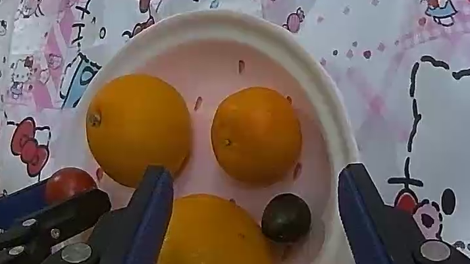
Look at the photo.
If this photo is mirrored horizontally, which side of the dark round fruit at (287,214) will the orange at (137,116) be on, right or left?
right
If you pull the orange at (137,116) toward the centre of the photo, on which side of it are you, left or right?
right
If y grows downward from the top of the photo, does the dark round fruit at (287,214) have a bigger y than the orange at (137,116)?
yes
